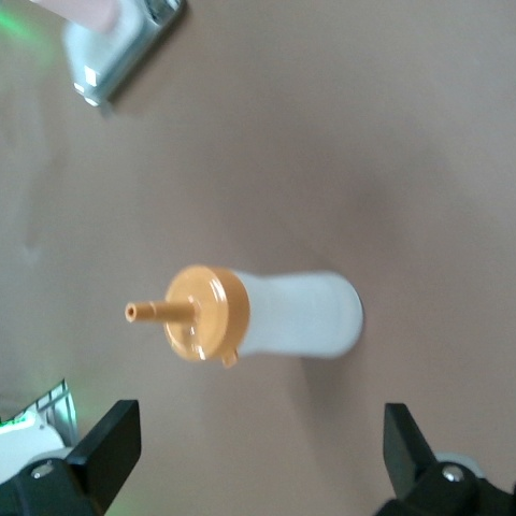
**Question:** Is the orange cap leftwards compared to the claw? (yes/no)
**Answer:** yes

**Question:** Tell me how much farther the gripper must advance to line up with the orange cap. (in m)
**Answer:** About 0.066 m, forward only.

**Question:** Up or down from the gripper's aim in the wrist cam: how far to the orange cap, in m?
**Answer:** Move 0.023 m up.

